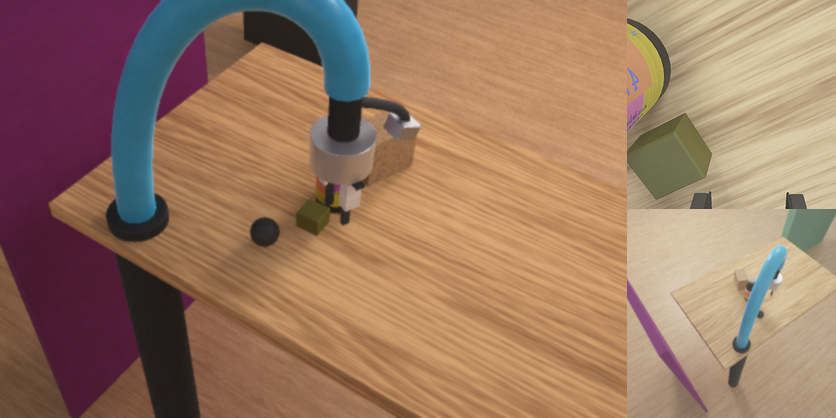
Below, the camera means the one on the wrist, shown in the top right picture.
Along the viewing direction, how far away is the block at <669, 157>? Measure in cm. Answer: Looks like 16.7 centimetres.
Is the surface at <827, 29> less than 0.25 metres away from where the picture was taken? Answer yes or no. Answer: yes
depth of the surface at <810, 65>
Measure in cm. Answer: It's about 17.3 centimetres away.
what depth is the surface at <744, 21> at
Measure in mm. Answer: Estimated at 167 millimetres.
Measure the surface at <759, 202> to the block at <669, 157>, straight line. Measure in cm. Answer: Somewhere around 8.5 centimetres.
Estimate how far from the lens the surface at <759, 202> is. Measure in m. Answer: It's about 0.211 metres away.
